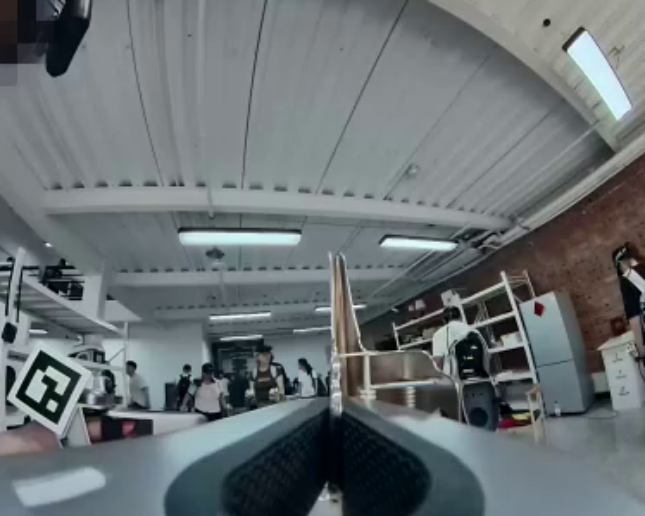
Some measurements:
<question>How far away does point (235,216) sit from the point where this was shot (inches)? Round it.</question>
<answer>106 in</answer>
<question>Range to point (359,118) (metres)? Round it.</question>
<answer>1.80 m</answer>
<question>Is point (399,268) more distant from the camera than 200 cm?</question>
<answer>yep</answer>
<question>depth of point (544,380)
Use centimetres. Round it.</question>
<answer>238 cm</answer>
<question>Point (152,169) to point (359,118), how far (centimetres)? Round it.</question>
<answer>172 cm</answer>
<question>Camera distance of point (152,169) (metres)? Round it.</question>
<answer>1.90 m</answer>
